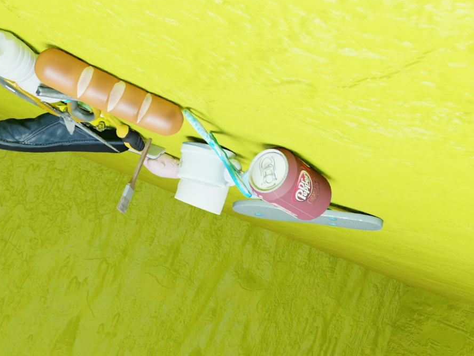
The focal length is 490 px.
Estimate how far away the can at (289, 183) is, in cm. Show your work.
Edges: (253, 158), (323, 212)
True span across the line of sight ≈ 10.7 cm
Apparent span = √((323 − 253)² + (212 − 158)²) = 88 px
Distance = focal length × true span ÷ apparent span = 490 × 10.7 ÷ 88 = 59.6 cm
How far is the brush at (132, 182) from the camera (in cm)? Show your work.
Edges: (151, 138), (120, 212)
True span across the line of sight ≈ 14.4 cm
Apparent span = √((151 − 120)² + (212 − 138)²) = 80 px
Distance = focal length × true span ÷ apparent span = 490 × 14.4 ÷ 80 = 88.2 cm
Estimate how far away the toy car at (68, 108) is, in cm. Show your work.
Edges: (50, 103), (106, 124)
True span across the line of sight ≈ 9.9 cm
Apparent span = √((106 − 50)² + (124 − 103)²) = 60 px
Distance = focal length × true span ÷ apparent span = 490 × 9.9 ÷ 60 = 80.8 cm
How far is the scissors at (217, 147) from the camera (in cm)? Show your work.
Edges: (186, 109), (251, 196)
True span across the line of sight ≈ 12.6 cm
Apparent span = √((251 − 186)² + (196 − 109)²) = 109 px
Distance = focal length × true span ÷ apparent span = 490 × 12.6 ÷ 109 = 56.6 cm
